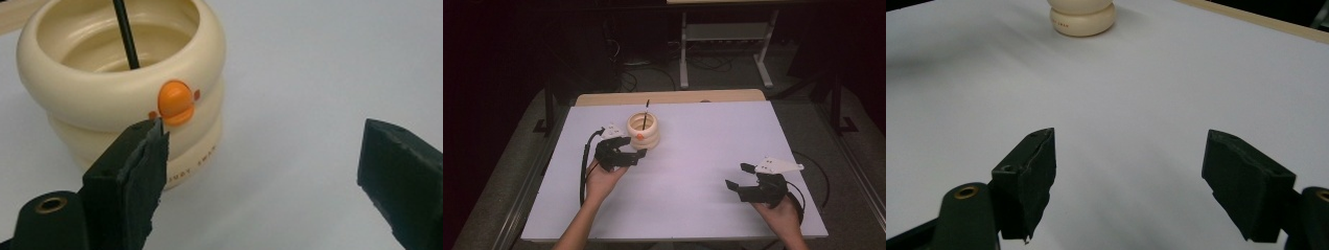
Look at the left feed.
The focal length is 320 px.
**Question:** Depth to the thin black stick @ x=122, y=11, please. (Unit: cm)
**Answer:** 18.0 cm

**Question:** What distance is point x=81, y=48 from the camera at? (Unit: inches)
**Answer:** 8.0 in

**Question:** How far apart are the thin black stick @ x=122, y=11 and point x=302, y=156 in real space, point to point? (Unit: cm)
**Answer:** 15.5 cm

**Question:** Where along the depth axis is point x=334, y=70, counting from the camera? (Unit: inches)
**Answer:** 11.3 in

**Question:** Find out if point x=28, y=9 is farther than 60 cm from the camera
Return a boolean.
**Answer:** false

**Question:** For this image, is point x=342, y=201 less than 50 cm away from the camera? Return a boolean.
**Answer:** true

